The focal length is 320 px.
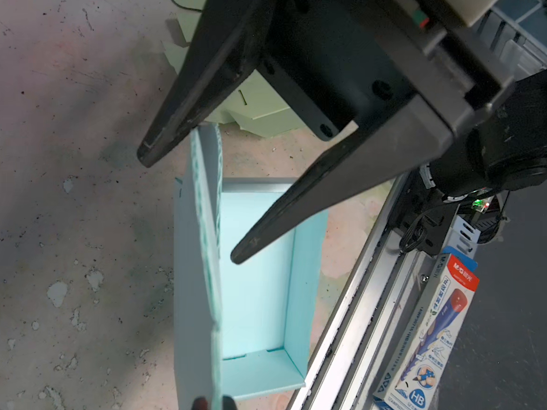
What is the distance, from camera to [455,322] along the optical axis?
15.78 inches

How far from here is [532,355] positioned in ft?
1.48

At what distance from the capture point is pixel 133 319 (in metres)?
0.28

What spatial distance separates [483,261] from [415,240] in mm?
109

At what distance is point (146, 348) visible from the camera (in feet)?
0.93

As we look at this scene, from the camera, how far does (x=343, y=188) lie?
118 mm

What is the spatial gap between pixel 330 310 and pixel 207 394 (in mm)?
304

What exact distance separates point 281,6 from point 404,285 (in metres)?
0.36

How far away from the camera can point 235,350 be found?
0.26 meters

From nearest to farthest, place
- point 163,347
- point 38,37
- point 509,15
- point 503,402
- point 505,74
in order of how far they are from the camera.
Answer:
point 505,74 → point 163,347 → point 38,37 → point 503,402 → point 509,15

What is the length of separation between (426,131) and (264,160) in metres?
0.28

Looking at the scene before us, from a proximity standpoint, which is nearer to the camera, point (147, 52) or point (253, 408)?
point (253, 408)

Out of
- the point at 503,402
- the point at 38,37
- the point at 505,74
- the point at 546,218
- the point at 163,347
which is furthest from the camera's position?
the point at 546,218

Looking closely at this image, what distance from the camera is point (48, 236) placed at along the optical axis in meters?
0.27

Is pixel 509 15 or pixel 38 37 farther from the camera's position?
pixel 509 15

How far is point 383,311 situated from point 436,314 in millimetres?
56

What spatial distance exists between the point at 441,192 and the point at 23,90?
0.50 meters

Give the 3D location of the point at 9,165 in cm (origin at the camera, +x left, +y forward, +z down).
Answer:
(26.4, 27.5, -3.8)

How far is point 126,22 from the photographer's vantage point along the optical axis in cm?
36.4

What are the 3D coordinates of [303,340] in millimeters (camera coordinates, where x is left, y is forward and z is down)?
(-22, 258, 103)

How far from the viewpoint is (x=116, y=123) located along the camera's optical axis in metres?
0.33

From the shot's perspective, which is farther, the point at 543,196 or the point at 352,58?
the point at 543,196

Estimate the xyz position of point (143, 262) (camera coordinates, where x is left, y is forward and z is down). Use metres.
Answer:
(0.134, 0.302, 0.055)
